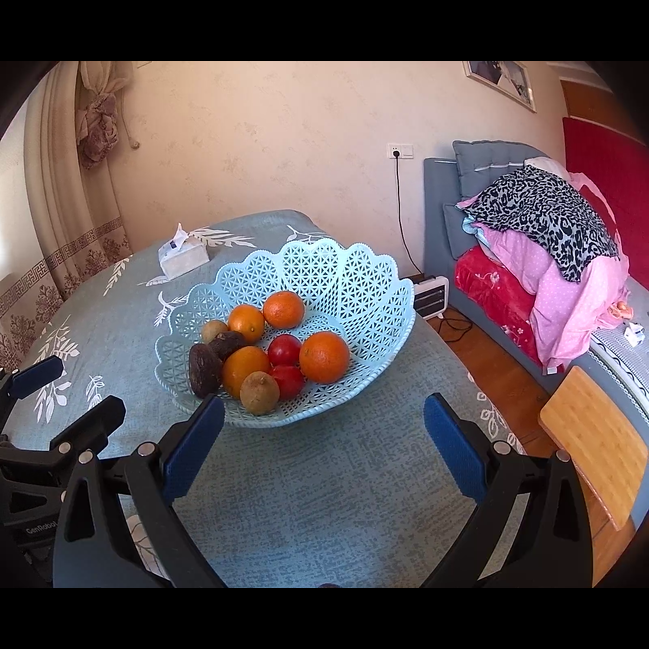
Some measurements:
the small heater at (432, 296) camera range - 1268 mm.
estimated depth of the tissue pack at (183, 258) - 401 mm.
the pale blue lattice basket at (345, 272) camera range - 251 mm.
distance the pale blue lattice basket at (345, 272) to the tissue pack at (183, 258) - 325 mm.
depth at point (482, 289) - 1078 mm.
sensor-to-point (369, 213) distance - 1293 mm.
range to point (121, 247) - 896 mm.
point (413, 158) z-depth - 1148 mm.
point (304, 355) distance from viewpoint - 177 mm.
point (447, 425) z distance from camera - 82 mm.
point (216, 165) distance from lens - 929 mm.
